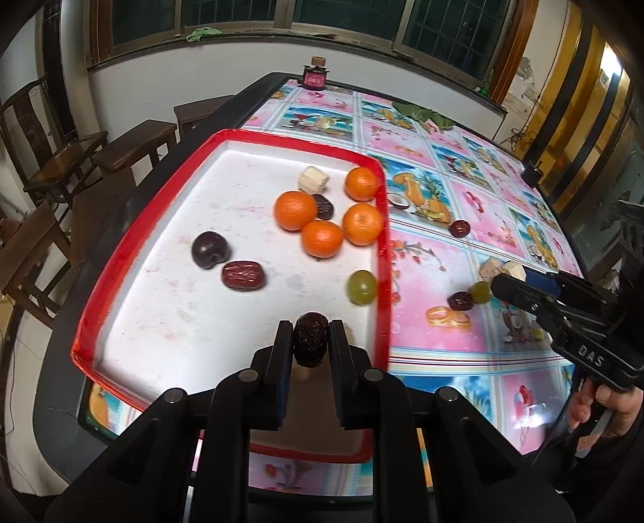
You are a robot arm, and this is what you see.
1. Toward the green grape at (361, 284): must the red-rimmed white tray at (159, 324) shift left or right in the frame?
Right
2. When the green grape is moved to the dark wrinkled date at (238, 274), does it go right or left in the photo?
Left
3. Do you think the green grape is narrow enough for the gripper fingers if they open to 10 millimeters?
No
4. Estimate the width of the dark wrinkled date: is it above 9.9 millimeters?
Yes
